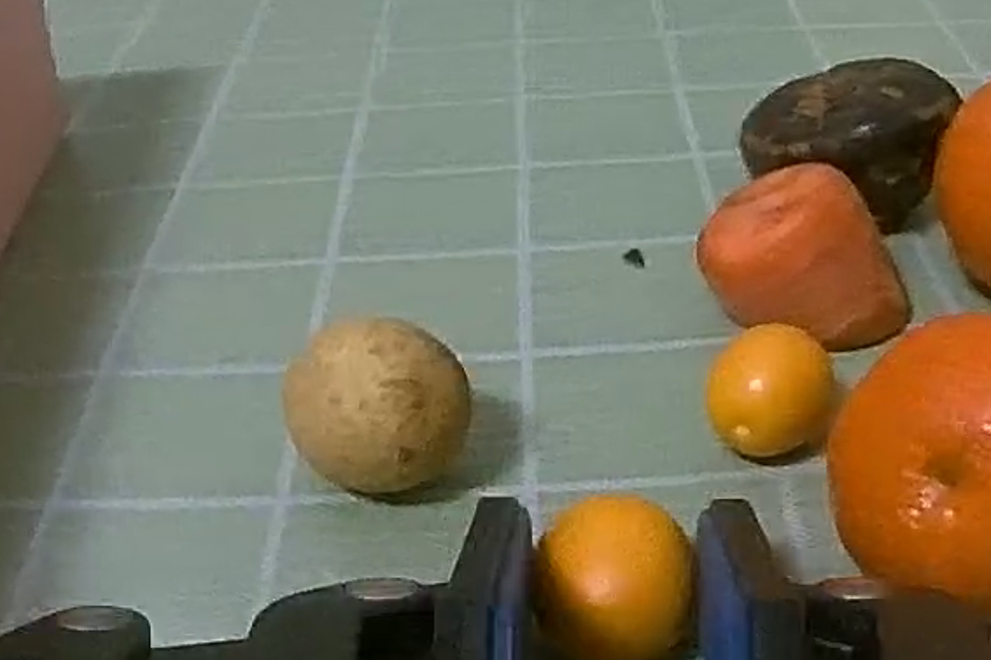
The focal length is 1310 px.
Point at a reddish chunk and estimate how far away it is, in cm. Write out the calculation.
Location: (802, 254)
Opposite edges: (754, 179), (840, 351)
Size in the image = √((840 − 754)² + (351 − 179)²) = 192 px
True size ≈ 3.3 cm
Depth = focal length × true size ÷ size in the image = 1310 × 3.3 ÷ 192 = 22.5 cm
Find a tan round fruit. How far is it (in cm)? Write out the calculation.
Location: (377, 407)
Opposite edges: (282, 408), (473, 408)
Size in the image = 473 − 282 = 191 px
True size ≈ 2.7 cm
Depth = focal length × true size ÷ size in the image = 1310 × 2.7 ÷ 191 = 18.5 cm
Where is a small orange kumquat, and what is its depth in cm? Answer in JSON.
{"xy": [613, 582], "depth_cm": 14.0}
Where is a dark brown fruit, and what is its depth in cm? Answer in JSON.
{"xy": [850, 114], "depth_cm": 23.8}
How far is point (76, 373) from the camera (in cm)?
21.6
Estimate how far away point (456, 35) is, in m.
0.343
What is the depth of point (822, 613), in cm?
10.7
